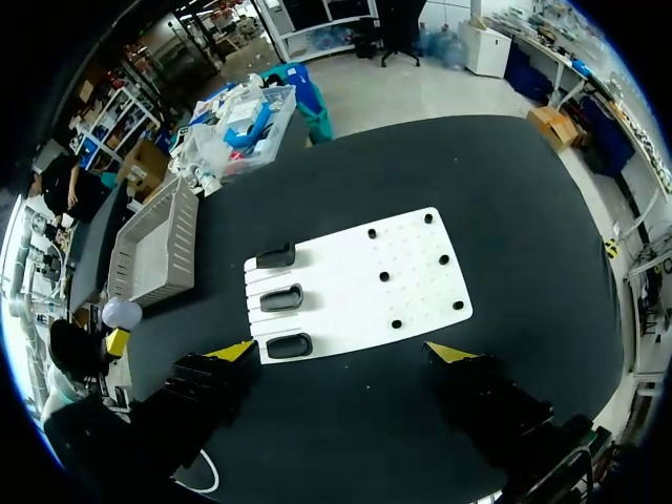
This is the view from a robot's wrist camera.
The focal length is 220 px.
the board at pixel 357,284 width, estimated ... 159 mm
